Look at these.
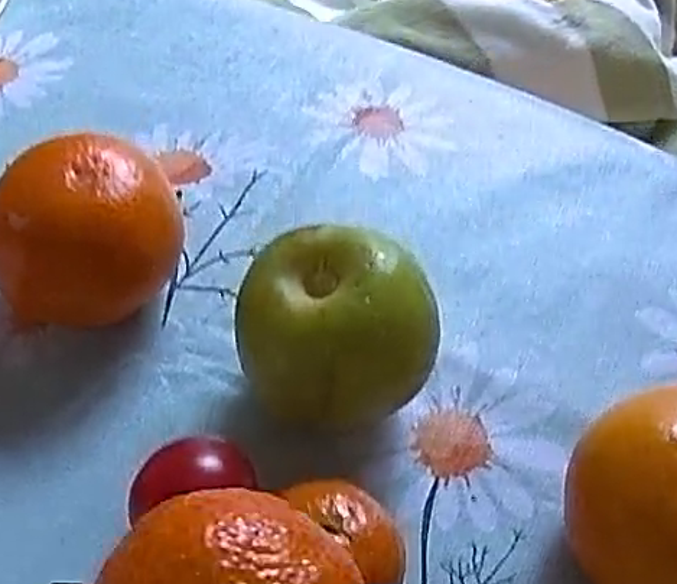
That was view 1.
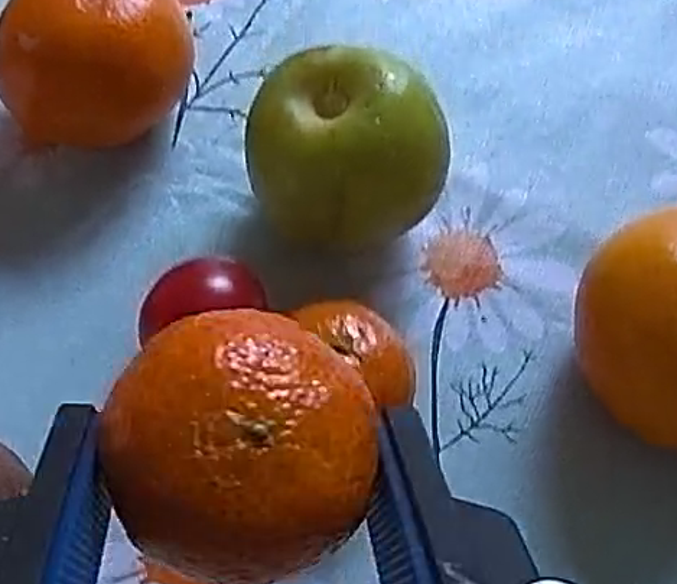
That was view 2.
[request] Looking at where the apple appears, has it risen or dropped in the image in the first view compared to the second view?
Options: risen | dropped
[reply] dropped
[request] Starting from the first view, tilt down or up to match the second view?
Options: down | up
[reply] down
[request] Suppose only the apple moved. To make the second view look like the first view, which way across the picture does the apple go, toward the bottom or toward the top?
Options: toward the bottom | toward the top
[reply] toward the bottom
